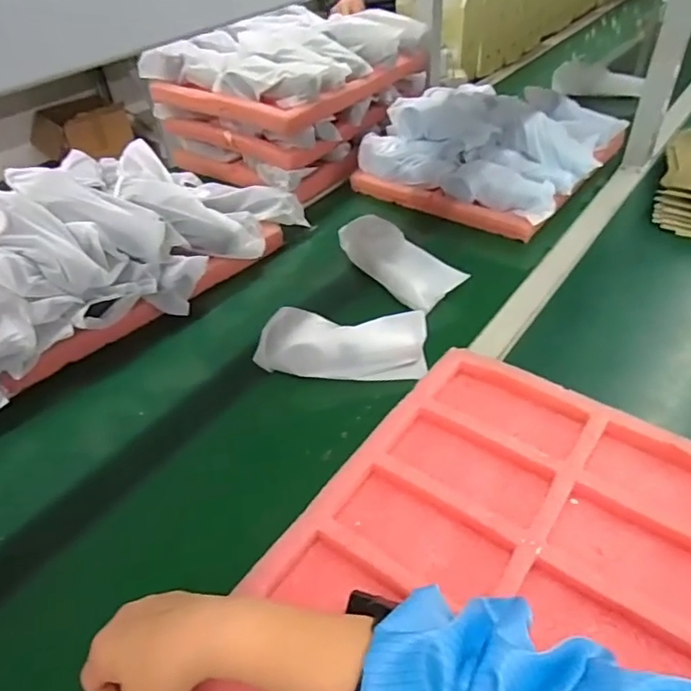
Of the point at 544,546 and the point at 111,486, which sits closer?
the point at 544,546

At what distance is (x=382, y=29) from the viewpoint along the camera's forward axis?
985 millimetres

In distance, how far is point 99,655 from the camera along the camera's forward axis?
14.05 inches

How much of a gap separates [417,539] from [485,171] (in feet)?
2.00

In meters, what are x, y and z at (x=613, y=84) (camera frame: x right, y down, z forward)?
(0.616, -0.599, 1.262)

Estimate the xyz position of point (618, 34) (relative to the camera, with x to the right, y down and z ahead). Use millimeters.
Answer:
(1121, -1276, 2250)

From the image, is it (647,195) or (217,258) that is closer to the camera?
(217,258)

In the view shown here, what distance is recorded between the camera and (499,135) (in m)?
0.93

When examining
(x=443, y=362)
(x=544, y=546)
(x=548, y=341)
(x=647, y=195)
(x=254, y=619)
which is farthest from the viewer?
(x=548, y=341)

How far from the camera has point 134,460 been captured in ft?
1.79

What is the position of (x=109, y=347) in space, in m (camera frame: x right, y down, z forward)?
(-0.304, 0.003, 0.709)

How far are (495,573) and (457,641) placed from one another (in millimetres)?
142

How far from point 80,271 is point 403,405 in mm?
404

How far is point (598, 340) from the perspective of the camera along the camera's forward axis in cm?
104.4

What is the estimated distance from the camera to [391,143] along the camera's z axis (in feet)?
3.15

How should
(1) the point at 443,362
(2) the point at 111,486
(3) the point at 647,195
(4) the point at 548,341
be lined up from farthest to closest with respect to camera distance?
(4) the point at 548,341
(3) the point at 647,195
(1) the point at 443,362
(2) the point at 111,486

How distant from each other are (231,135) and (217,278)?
33.1cm

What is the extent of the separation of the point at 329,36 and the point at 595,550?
948mm

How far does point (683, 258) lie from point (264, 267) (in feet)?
2.23

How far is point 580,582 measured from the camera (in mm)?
413

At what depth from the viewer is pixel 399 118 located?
38.17 inches

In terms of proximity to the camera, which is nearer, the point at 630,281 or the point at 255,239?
the point at 255,239

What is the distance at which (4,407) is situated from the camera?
0.63 m
